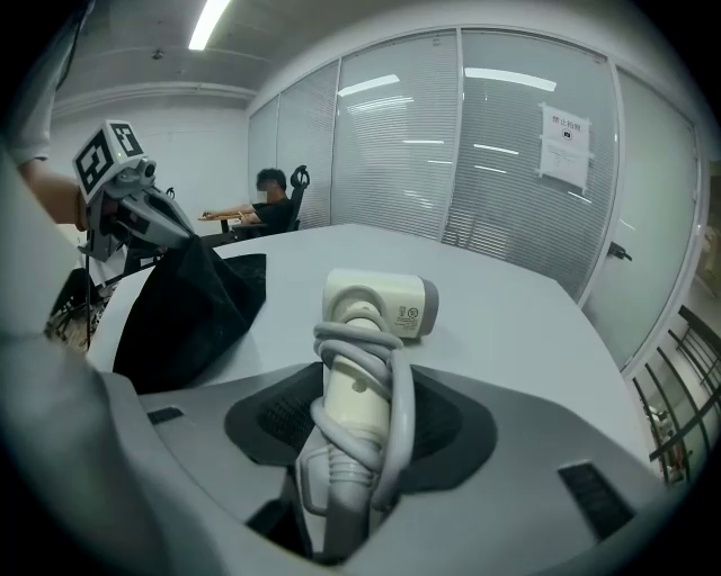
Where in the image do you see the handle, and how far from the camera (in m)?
(361,406), 0.072 m

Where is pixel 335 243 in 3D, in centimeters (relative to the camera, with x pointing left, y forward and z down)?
(8.5, 51.9, -12.8)

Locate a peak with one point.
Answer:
(187, 305)

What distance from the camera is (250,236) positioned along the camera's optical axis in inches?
38.62

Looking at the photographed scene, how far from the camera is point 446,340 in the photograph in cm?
18.7

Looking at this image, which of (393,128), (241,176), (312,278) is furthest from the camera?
(241,176)

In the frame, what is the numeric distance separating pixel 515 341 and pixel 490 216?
985mm

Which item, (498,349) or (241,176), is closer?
(498,349)

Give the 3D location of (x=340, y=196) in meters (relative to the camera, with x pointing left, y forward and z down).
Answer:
(0.190, 1.403, -0.782)

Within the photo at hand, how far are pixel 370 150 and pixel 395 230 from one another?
2.168ft

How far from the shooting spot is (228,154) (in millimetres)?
1882

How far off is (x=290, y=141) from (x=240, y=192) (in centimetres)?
142.7

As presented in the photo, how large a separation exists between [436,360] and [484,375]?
5.4 cm

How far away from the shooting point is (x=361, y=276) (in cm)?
14.0

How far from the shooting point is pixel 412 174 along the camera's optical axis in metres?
1.017

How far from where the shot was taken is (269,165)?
1.830 m

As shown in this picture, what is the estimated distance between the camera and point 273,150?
1702 mm

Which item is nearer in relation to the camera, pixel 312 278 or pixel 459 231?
pixel 312 278

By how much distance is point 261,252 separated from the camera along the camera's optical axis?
412 millimetres
